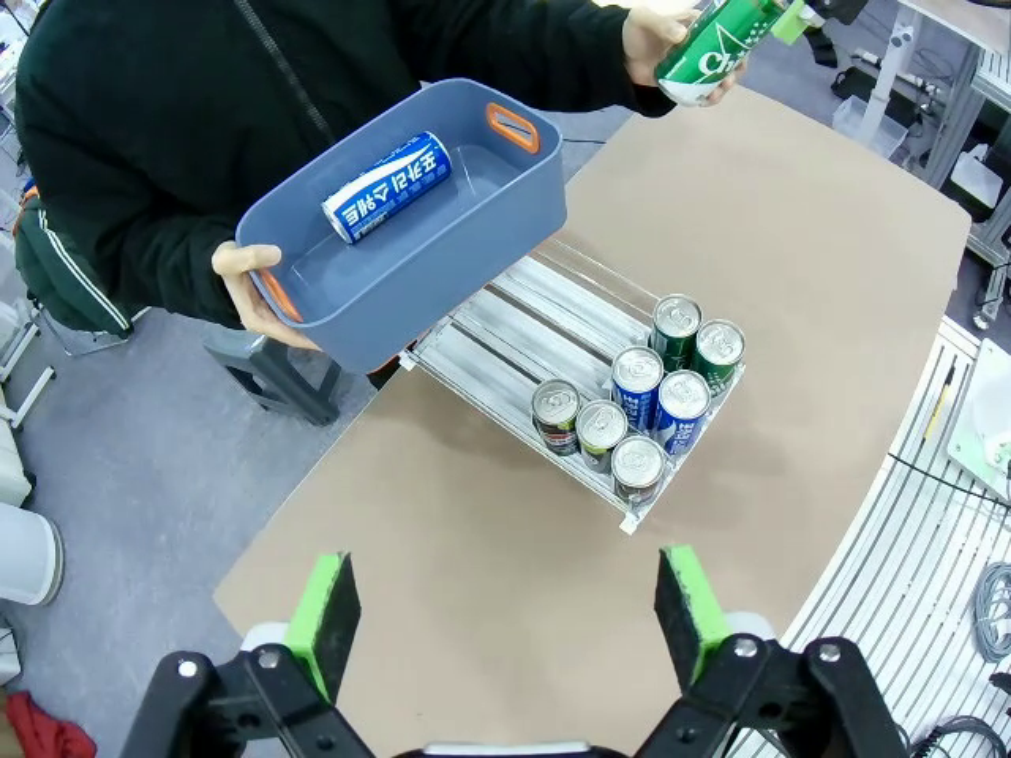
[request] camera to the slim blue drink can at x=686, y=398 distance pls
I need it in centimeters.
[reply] 53.3 centimeters
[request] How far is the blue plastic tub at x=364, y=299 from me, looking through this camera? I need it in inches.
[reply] 16.4 inches
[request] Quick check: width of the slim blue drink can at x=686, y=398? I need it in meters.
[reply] 0.045 meters
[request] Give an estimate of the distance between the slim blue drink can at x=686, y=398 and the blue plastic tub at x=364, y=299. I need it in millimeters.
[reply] 315 millimeters
